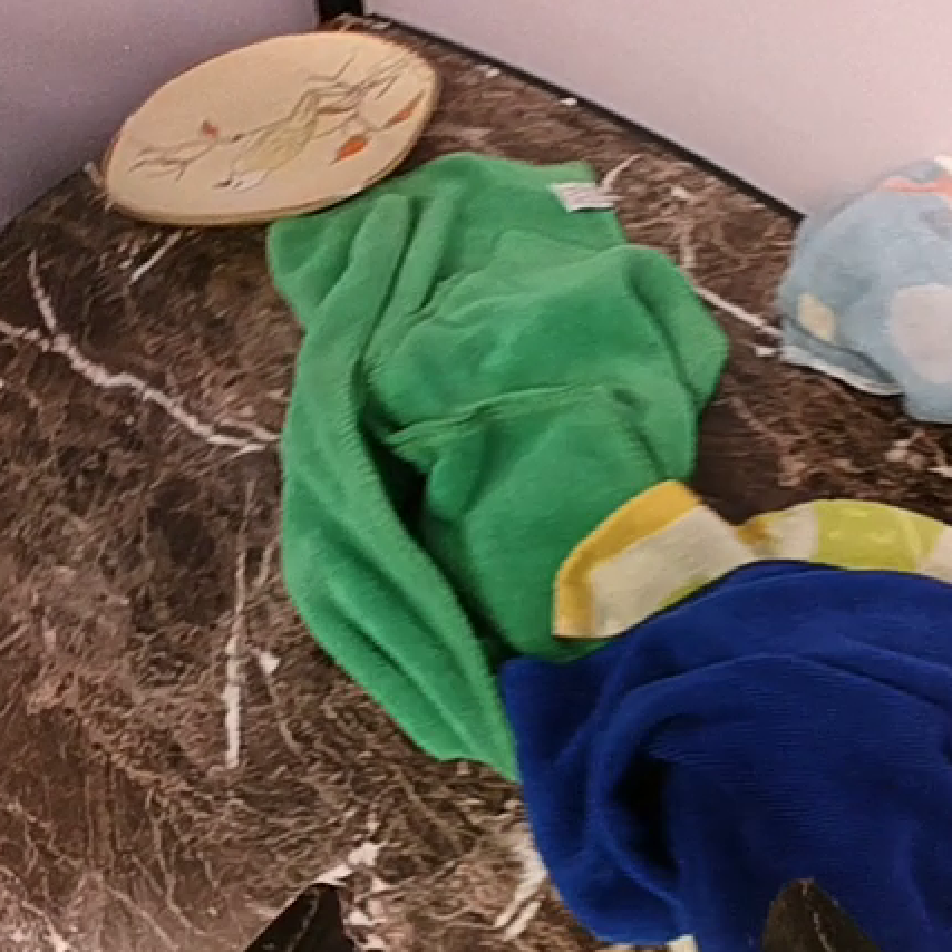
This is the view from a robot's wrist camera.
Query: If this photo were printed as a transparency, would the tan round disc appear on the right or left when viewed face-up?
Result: Left
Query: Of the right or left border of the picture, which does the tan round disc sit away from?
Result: Right
